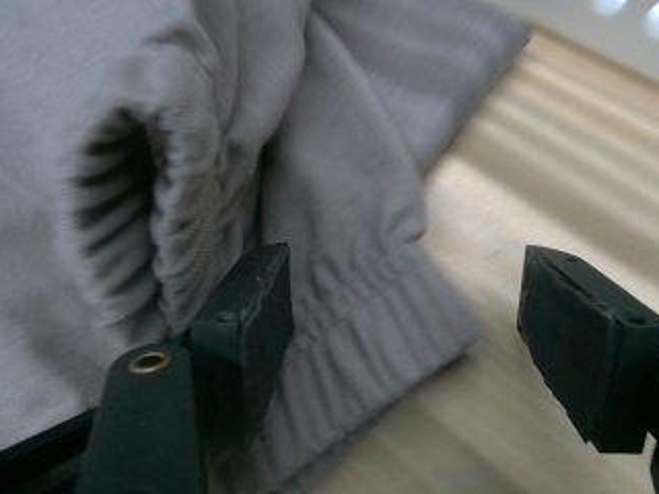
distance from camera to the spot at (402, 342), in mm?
Approx. 92mm.
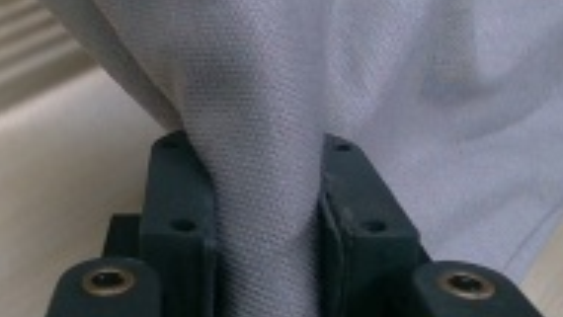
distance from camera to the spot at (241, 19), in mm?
Approx. 89mm.
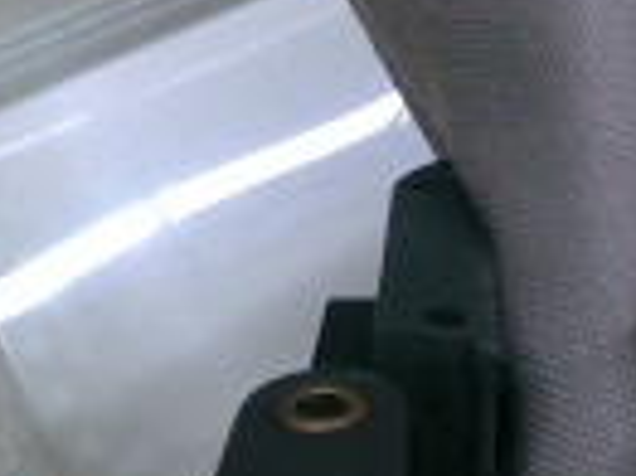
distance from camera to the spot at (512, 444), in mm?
Approx. 88mm.
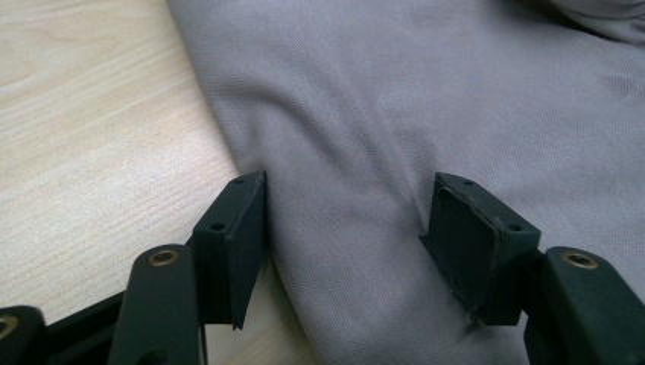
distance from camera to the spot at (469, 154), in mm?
Approx. 117mm.
